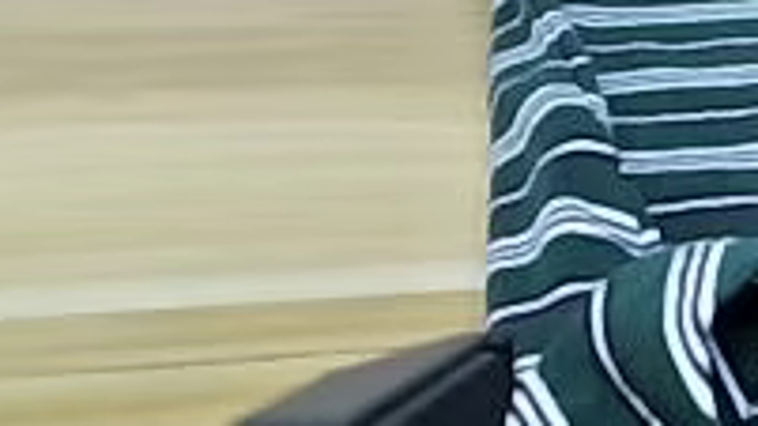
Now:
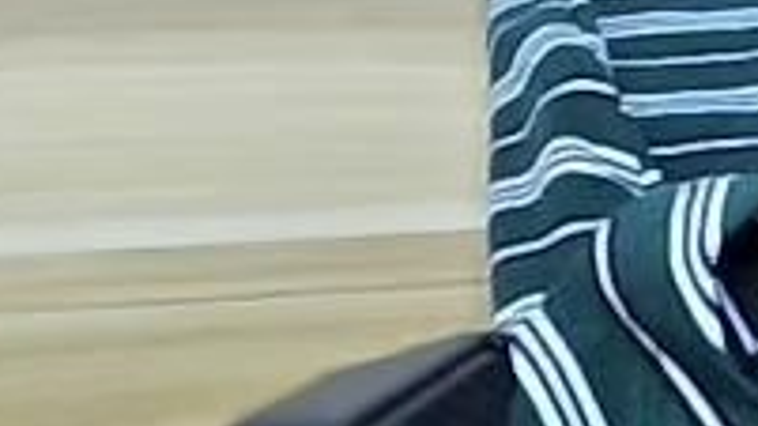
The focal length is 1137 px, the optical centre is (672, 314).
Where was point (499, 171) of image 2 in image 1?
[498, 230]
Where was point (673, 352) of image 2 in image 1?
[666, 418]
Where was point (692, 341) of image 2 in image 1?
[684, 406]
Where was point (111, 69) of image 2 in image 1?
[114, 127]
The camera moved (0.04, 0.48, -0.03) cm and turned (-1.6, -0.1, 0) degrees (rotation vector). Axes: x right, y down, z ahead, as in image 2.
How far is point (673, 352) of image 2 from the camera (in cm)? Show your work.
Same point in image 1: (666, 418)
Lens distortion: small
With the camera's turn undone = (666, 418) rotated by (1.6, 0.1, 0) degrees = (668, 386)
Parallax in y = 386 − 352 = 34 px
Pixels from centre = 386 − 314 = 72 px
Depth = (focal length × move down − pixels from centre × move ahead) ÷ parallax = (1137 × 0.48 − 72 × (-0.03)) ÷ 34 = (545.76 − (-2.16)) ÷ 34 = 547.92 ÷ 34 = 16.1 cm
